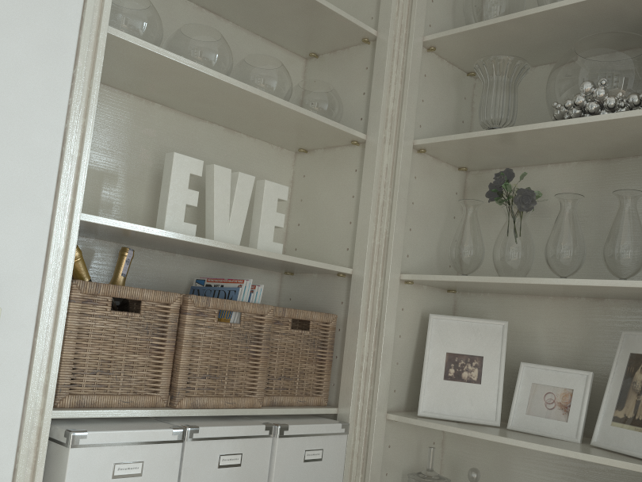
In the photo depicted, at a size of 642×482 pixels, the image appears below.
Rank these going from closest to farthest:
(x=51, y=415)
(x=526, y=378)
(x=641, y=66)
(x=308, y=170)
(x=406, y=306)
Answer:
(x=51, y=415) < (x=641, y=66) < (x=526, y=378) < (x=406, y=306) < (x=308, y=170)

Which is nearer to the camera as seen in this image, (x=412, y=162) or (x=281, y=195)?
(x=281, y=195)

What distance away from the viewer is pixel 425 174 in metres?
2.20

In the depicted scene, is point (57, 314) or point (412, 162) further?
point (412, 162)

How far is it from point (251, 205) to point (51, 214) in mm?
902

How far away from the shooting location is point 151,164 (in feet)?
6.50

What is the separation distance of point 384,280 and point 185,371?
0.67 metres

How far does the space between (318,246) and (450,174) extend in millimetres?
500

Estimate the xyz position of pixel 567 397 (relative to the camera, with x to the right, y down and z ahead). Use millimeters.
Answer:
(661, 419, 1858)

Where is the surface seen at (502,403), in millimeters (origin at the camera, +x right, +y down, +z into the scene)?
(559, 500, 2134)

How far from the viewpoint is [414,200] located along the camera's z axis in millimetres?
2162

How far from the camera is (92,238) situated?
184cm

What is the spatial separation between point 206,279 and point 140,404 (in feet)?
1.46

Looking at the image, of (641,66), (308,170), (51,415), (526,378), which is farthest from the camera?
(308,170)

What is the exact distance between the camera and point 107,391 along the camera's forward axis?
5.10 feet

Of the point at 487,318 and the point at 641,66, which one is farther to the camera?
the point at 487,318

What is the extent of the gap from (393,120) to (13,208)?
117cm

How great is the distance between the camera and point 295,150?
2.34 m

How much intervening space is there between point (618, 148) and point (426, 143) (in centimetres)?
53

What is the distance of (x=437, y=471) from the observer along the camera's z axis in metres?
2.24

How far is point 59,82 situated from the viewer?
4.59ft

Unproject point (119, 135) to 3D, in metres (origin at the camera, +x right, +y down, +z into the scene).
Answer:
(-0.54, -0.28, 1.91)

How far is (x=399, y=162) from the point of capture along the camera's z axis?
2.08 metres
